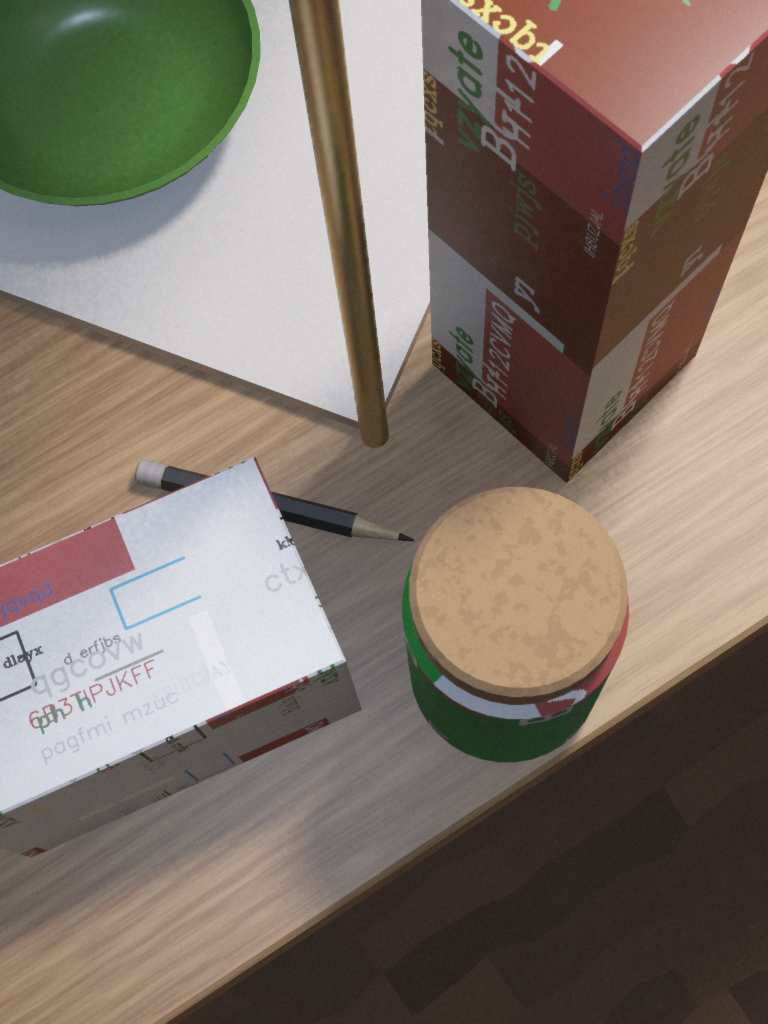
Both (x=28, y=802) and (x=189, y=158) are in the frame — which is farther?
(x=189, y=158)

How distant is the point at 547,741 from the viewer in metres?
0.428

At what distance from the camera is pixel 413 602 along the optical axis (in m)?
0.372

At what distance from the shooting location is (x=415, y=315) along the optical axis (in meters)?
0.506

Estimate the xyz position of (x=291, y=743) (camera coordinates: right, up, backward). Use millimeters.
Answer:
(-31, -77, -466)

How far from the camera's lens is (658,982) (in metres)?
1.077

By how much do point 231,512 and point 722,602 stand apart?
0.174 m

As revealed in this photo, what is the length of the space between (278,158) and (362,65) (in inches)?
2.03

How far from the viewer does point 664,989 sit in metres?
1.076

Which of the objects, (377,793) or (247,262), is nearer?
(377,793)

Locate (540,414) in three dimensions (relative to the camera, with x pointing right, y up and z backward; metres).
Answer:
(0.051, 0.032, -0.459)

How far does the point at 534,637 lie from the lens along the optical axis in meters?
0.367

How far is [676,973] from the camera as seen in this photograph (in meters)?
1.079

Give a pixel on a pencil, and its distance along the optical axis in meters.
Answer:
(286, 504), 0.484 meters

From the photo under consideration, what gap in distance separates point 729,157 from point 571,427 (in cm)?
11.7

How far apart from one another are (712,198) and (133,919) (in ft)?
0.928

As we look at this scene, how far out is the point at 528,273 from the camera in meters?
0.384

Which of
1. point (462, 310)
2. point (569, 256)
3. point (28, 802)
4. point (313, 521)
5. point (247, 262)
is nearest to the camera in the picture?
point (569, 256)
